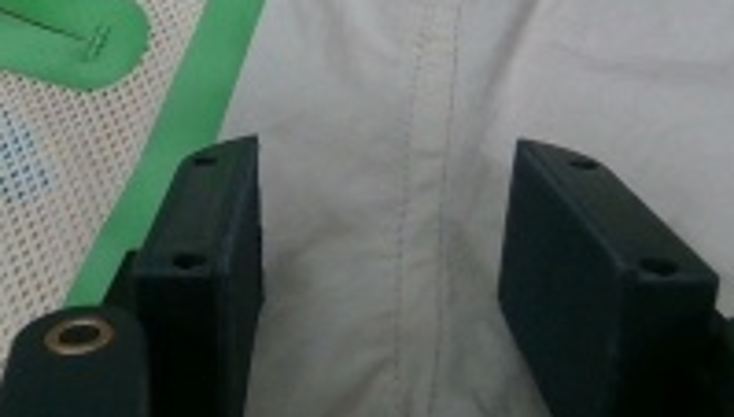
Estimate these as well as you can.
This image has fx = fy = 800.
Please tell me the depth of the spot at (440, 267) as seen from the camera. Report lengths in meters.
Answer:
0.11
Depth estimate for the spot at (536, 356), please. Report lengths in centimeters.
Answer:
9
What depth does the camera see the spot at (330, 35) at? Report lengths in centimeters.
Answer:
13
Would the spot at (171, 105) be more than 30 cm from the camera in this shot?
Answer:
No.
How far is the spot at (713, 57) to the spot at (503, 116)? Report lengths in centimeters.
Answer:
4
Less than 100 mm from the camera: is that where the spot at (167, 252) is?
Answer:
Yes.
